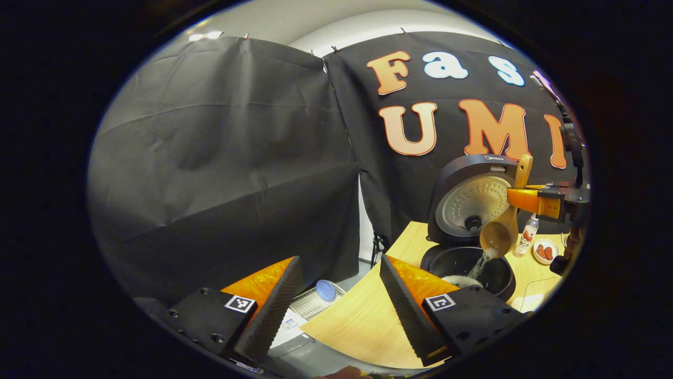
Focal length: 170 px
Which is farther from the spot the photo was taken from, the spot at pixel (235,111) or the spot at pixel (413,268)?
I'd go with the spot at pixel (235,111).
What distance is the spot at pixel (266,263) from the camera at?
61.2 cm from the camera.
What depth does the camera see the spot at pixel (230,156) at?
Roughly 49.2 cm.
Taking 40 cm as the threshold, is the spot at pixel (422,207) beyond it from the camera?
yes
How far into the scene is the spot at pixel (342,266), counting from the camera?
It's roughly 124.5 cm from the lens.
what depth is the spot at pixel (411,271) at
Approximately 10.7 cm.
